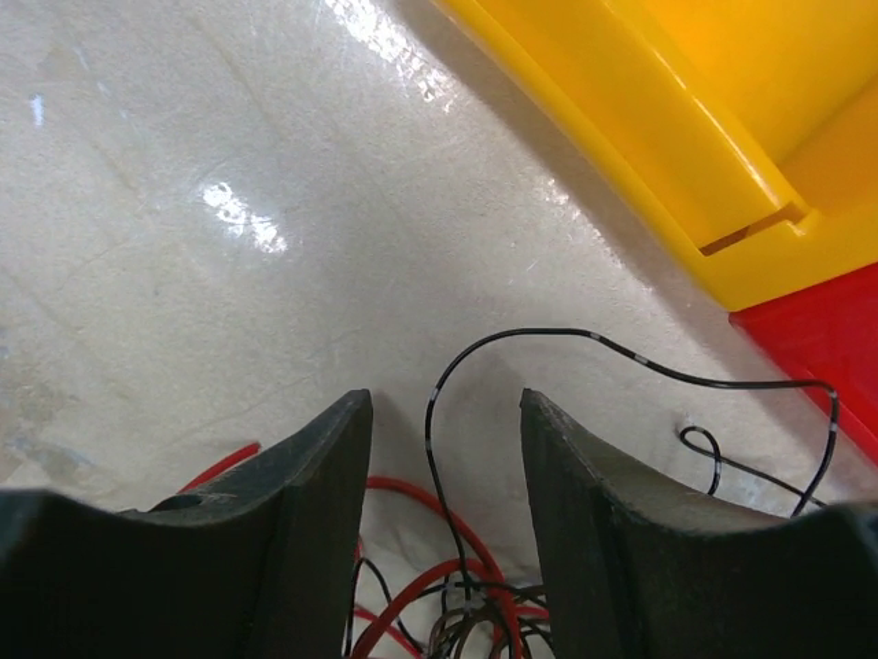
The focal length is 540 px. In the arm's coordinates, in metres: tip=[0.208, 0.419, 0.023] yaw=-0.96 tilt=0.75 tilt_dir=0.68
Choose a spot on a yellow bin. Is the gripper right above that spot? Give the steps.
Yellow bin: pixel (727, 113)
Spot straight below the gripper: (446, 396)
Offset right in the picture: about 0.054 m
Offset up in the picture: about 0.066 m
Picture right, in the arm's axes = (cos(yaw), sin(yaw)) = (cos(-0.96), sin(-0.96)) = (0.574, -0.819)
Picture up, in the arm's axes = (-sin(yaw), cos(yaw)) = (0.819, 0.574)
Move = offset right * picture right + offset up * picture up = 0.054 * (0.574, -0.819) + 0.066 * (0.819, 0.574) = (0.085, -0.006) m
Target = tip + move = (0.208, 0.419) + (0.085, -0.006) = (0.293, 0.413) m
Distance to move = sqrt(0.085^2 + (-0.006)^2) = 0.085 m
Lined up (within 0.02 m)? 0.085 >= 0.02, so no
